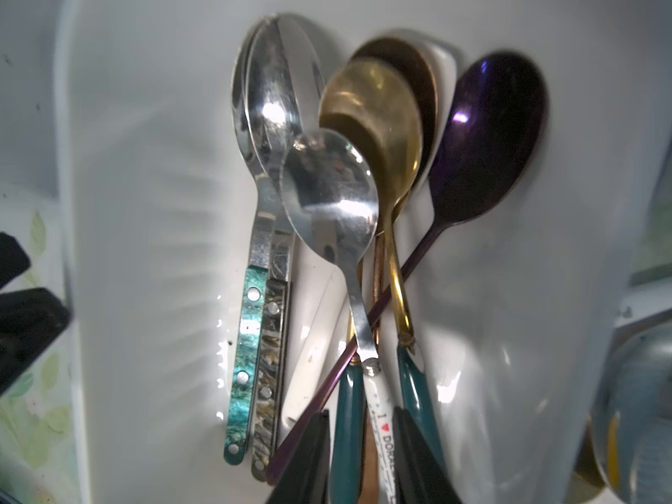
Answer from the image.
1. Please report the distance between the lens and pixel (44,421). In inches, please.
I'd estimate 9.7 in.
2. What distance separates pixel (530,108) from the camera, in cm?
Estimated at 10.0 cm.
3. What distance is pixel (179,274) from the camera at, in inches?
Close to 5.5 in.
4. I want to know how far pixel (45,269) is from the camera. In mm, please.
Maybe 217 mm.
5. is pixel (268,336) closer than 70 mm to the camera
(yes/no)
No
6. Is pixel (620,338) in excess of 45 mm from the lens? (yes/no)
Yes
